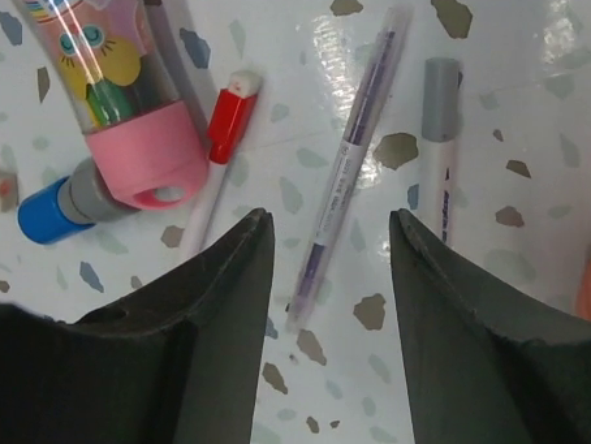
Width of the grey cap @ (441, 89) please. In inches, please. about 0.5in
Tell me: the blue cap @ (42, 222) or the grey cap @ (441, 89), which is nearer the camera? the grey cap
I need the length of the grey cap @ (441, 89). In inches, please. about 1.2in
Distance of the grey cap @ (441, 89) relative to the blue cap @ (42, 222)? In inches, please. about 7.6in
